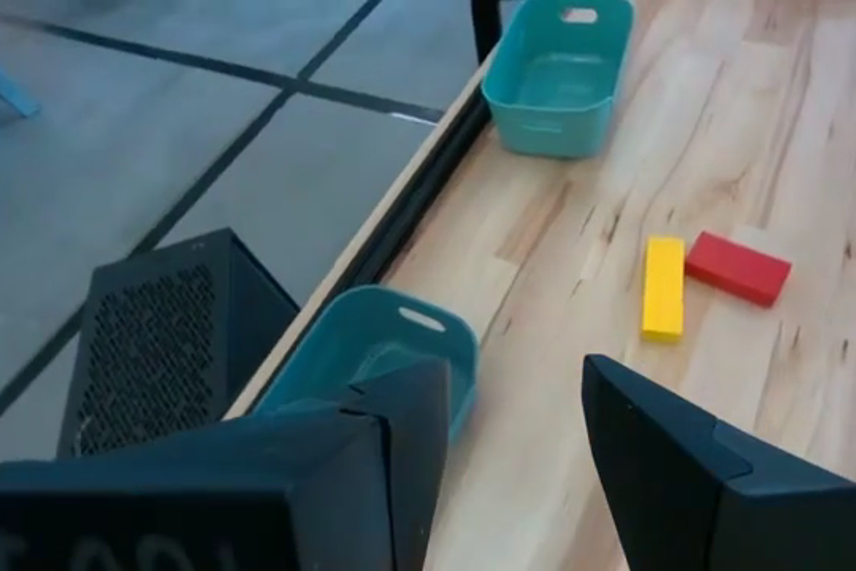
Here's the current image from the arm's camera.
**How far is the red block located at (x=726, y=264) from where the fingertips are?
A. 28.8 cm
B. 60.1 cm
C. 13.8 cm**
A

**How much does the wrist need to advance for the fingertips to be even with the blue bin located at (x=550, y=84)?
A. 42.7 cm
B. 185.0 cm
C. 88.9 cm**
A

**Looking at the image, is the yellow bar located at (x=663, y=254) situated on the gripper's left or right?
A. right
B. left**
A

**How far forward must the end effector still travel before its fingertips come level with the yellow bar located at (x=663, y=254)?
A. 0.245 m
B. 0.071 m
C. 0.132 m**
A

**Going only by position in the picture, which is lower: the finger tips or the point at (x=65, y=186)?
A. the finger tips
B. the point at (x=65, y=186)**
A

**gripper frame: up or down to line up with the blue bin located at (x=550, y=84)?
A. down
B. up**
B

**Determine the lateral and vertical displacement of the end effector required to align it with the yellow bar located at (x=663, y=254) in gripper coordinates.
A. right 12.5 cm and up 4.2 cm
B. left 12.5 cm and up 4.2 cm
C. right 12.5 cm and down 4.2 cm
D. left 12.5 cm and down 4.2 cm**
C

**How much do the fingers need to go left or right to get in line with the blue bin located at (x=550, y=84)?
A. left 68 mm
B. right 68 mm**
B

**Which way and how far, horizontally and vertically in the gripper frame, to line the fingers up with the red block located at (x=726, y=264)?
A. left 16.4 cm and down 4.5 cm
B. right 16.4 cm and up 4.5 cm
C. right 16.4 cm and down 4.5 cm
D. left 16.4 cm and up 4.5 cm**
C

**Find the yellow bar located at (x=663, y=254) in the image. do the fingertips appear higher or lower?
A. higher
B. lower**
B

